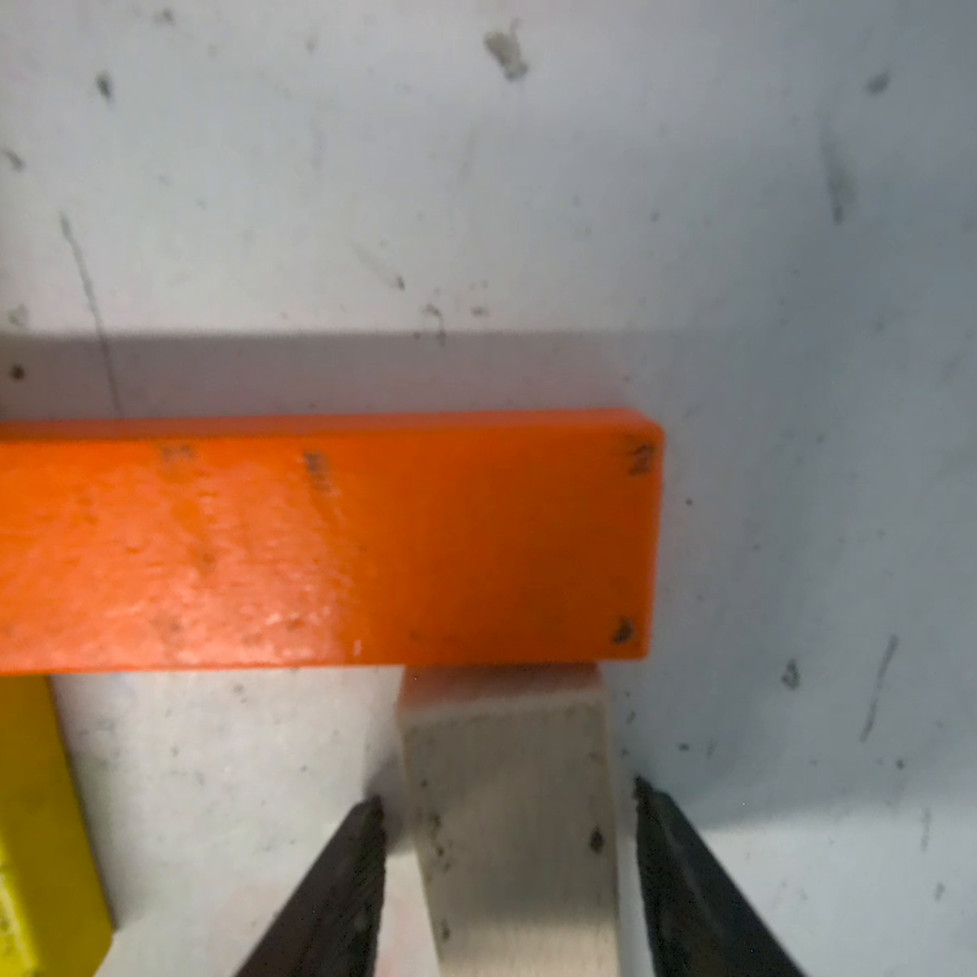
fingertip line-up move for the orange block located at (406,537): 0.01 m to the left / 0.06 m up.
